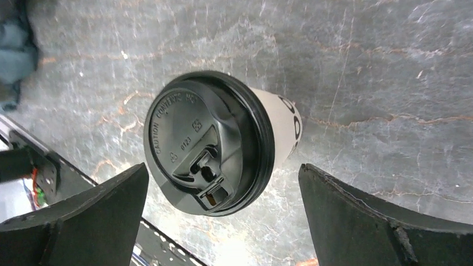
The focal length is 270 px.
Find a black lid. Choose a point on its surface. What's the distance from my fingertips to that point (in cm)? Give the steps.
Where the fingertips would meet: pixel (222, 170), depth ≈ 15.0 cm
Black lid: pixel (209, 141), depth ≈ 14.5 cm
Ahead = object depth − fingertip depth = 14.5 − 15.0 = -0.5 cm
Right of the fingertips ≈ -0.7 cm
Down from the fingertips ≈ -1.6 cm
Distance = √(ahead² + right² + down²) = √((-0.5)² + (-0.7)² + (-1.6)²) = 1.8 cm
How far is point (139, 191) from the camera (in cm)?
13.6
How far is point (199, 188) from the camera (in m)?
0.155
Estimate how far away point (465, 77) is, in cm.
17.6
